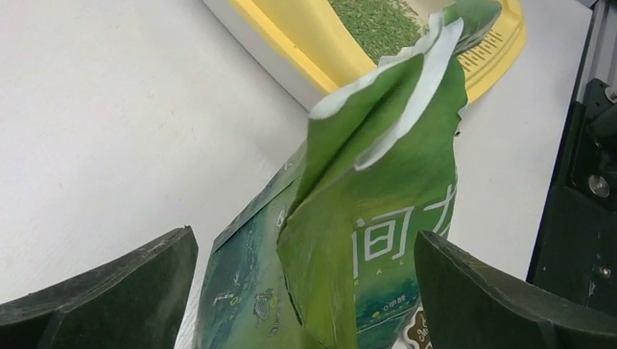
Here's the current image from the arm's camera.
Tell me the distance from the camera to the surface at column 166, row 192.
0.36 m.
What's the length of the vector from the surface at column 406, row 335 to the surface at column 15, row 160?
0.36 m.
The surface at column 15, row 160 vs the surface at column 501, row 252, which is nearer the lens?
The surface at column 15, row 160.
